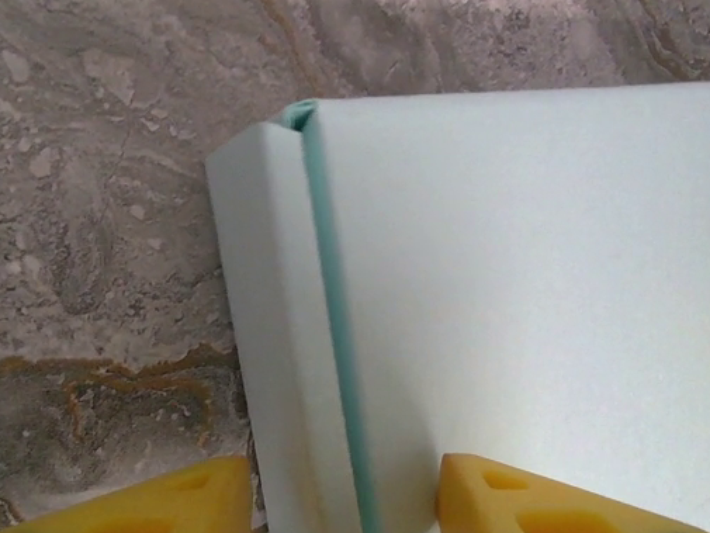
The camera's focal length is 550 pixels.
Query: What is the distance between the camera and the spot at 342,239, in cm?
Result: Somewhere near 8.7 cm.
Query: Is the spot at 176,341 more than 8 cm from where the picture was taken? True or false?
Result: true
Query: From the camera's point of view, is the spot at 152,266 more than 22 cm away? True or false?
Result: false
